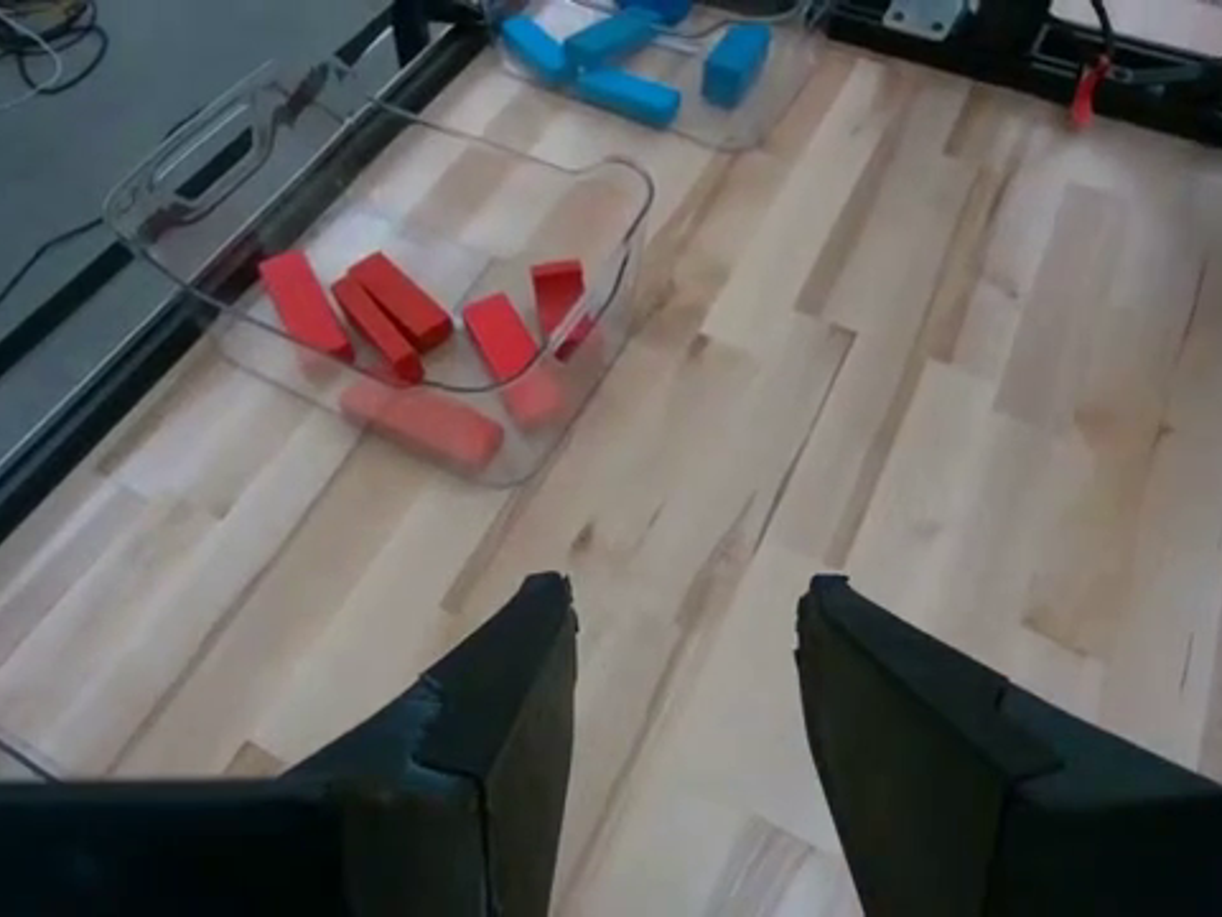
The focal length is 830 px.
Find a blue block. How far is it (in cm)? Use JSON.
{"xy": [625, 92], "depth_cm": 59.7}
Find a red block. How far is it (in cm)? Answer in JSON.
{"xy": [398, 294], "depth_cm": 50.0}
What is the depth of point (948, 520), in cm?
43.8
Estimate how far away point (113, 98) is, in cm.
199.1
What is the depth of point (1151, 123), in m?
0.596
